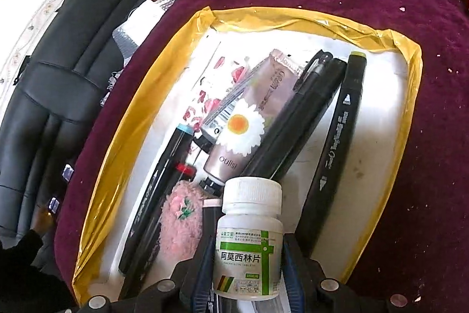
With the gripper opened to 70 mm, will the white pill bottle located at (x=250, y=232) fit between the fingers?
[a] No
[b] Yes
b
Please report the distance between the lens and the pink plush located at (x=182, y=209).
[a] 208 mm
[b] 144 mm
b
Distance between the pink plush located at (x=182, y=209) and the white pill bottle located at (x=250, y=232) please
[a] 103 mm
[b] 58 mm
b
